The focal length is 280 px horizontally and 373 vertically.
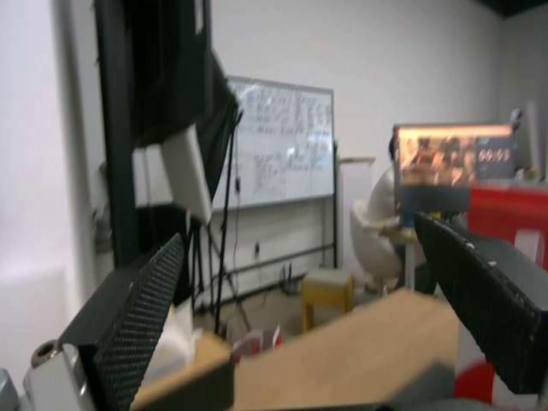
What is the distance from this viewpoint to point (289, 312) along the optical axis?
8.614 ft

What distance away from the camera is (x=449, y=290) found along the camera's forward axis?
0.323 feet

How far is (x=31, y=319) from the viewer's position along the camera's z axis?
375 mm

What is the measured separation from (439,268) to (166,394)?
44.5 centimetres

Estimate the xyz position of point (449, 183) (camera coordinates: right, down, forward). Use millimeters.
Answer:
(938, -98, 1458)

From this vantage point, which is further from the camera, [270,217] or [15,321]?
[270,217]

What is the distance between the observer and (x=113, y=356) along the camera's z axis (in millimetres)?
72

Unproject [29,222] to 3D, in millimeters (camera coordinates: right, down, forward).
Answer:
(-343, 15, 391)

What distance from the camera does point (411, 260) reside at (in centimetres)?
159.3

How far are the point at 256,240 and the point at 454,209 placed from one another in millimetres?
1833

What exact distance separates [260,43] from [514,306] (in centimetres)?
276.3

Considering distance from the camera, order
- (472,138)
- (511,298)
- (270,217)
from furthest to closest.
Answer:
(270,217) → (472,138) → (511,298)

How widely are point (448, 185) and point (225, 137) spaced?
3.842ft

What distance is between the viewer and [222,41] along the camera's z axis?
239.1 cm

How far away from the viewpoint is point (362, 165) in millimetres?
3123

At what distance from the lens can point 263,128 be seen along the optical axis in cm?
256.8

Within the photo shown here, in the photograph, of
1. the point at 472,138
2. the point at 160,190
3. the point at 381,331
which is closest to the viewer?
the point at 381,331

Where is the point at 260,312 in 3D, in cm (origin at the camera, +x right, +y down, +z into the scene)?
(-10.6, 73.9, 263.9)

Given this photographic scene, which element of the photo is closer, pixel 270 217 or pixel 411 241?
pixel 411 241

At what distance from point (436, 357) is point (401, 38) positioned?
3668 millimetres

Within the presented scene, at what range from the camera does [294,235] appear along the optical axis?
3159mm

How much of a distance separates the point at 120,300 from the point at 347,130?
3.325 meters

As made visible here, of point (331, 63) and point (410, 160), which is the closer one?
point (410, 160)
